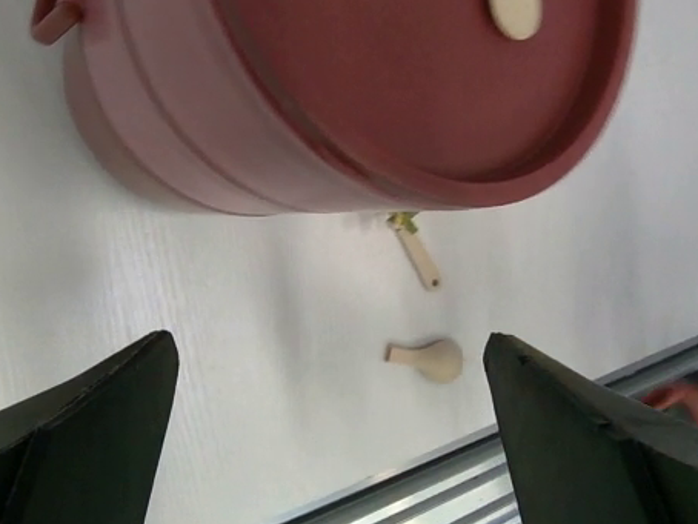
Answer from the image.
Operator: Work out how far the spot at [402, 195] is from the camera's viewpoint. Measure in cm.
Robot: From where the picture was taken, the spot at [402, 195] is about 14.5 centimetres away.
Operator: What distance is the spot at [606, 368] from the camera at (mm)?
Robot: The spot at [606, 368] has a depth from the camera of 574 millimetres.
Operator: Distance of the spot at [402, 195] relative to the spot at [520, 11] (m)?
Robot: From the spot at [520, 11] to the spot at [402, 195] it is 0.071 metres.
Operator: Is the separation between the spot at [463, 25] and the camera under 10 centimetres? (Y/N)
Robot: N
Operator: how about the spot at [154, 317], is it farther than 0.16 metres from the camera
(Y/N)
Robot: Y
